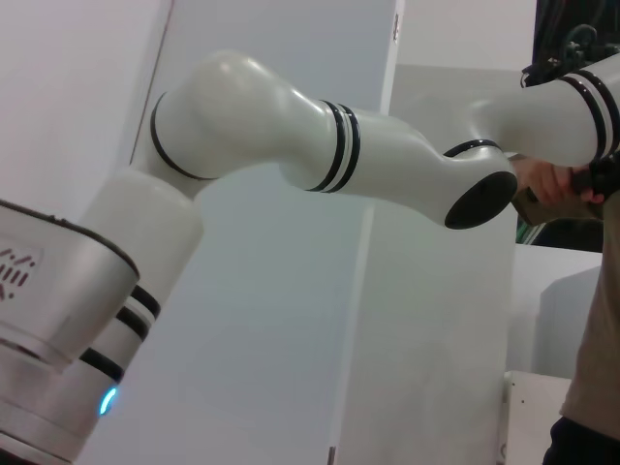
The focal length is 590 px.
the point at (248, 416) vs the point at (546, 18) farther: the point at (546, 18)
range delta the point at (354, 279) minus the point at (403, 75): -120.2 cm
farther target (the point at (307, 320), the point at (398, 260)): the point at (398, 260)
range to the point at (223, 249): 88.6 cm
